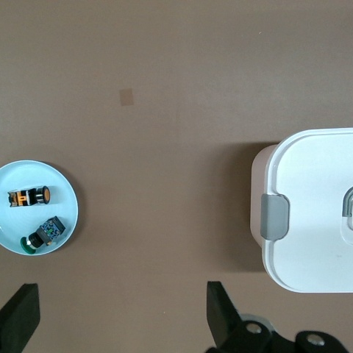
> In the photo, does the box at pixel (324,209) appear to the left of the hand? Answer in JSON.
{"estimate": false}
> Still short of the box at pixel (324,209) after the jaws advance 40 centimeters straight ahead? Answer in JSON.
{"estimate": false}
